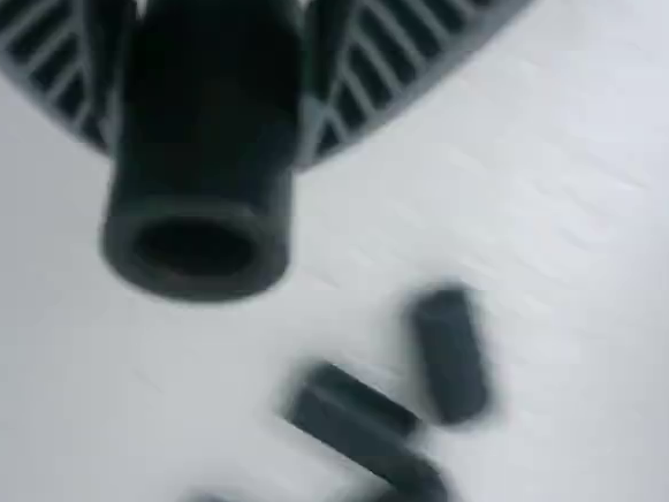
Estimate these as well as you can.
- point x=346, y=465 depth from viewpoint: 8.8 inches
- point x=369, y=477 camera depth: 8.7 inches
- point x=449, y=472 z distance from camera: 8.6 inches
